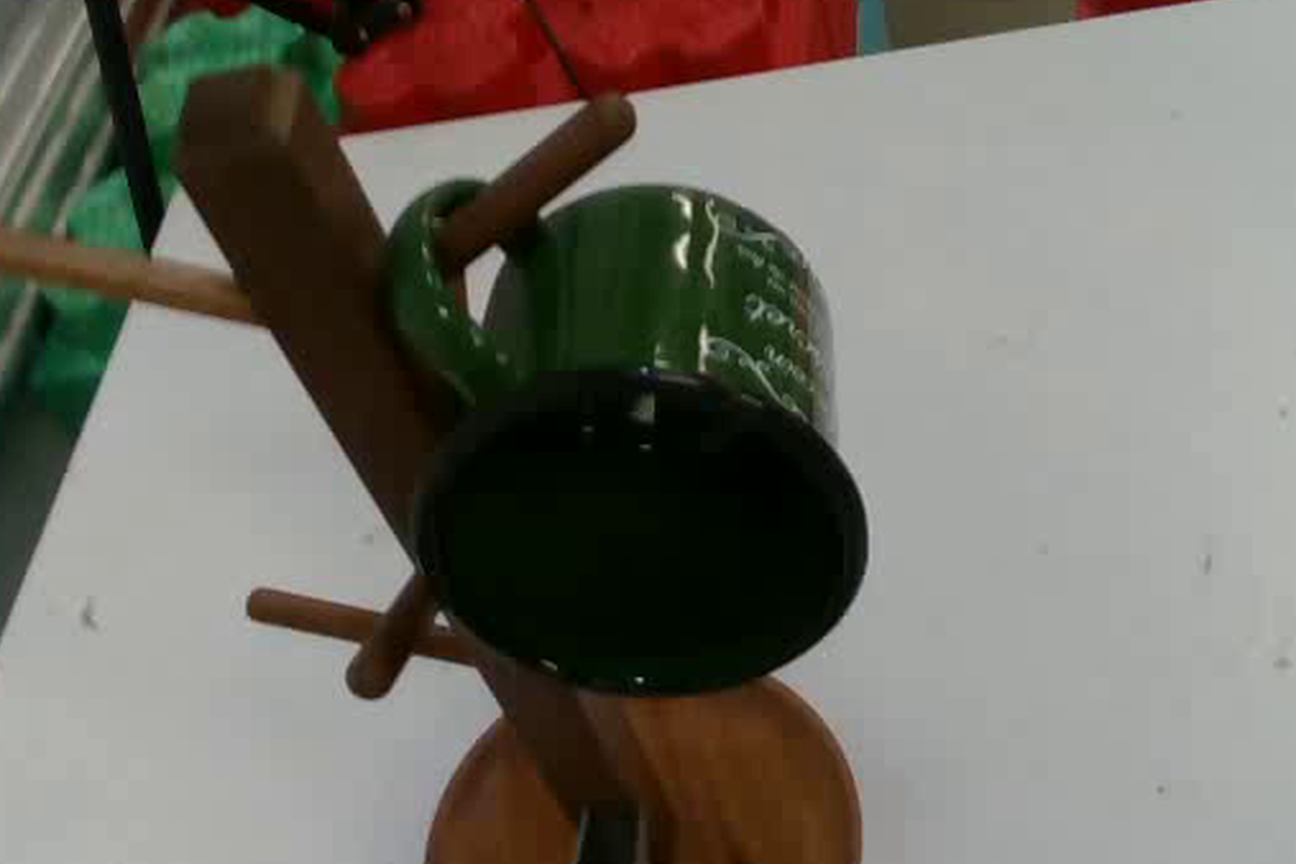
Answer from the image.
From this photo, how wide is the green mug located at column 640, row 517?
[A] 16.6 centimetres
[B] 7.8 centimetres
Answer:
B
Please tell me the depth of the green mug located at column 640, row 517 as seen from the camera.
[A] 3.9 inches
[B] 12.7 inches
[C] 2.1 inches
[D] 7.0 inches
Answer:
B
